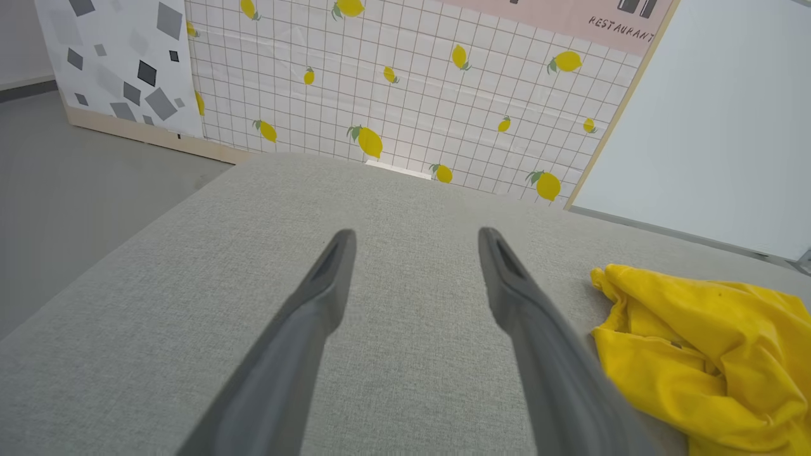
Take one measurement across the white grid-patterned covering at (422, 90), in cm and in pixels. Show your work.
Real span ≈ 121.0 cm
Endpoints: (191, 48), (607, 124)
Span in pixels = √((607 - 191)² + (124 - 48)²) = 423 px
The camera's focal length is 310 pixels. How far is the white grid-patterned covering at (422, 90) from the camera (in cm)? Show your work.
Distance = focal length · real span / span in pixels = 310 · 121.0 / 423 = 88.7 cm
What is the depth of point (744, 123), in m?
0.952
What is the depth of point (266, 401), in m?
0.055
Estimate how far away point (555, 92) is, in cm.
83.5
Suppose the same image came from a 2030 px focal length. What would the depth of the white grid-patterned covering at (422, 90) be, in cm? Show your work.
Distance = focal length · real span / span in pixels = 2030 · 121.0 / 423 = 580.7 cm
